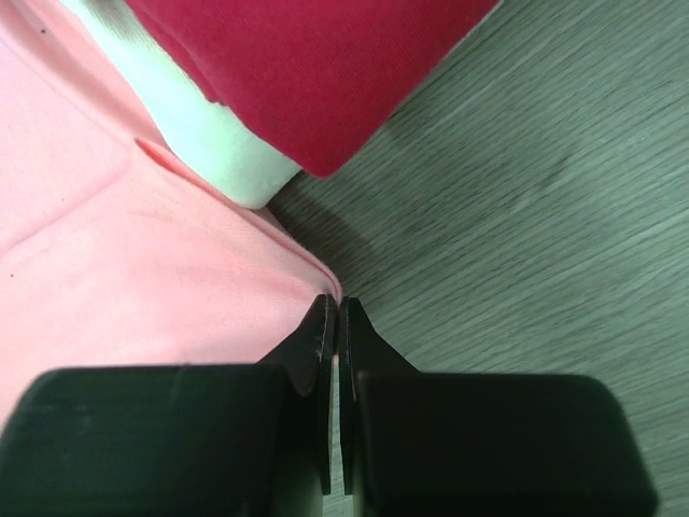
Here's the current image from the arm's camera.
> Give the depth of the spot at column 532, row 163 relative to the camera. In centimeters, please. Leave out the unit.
14.1
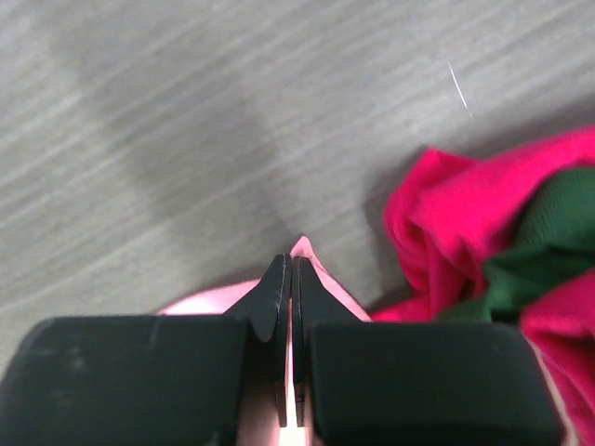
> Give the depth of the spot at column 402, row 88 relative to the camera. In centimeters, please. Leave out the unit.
13.8
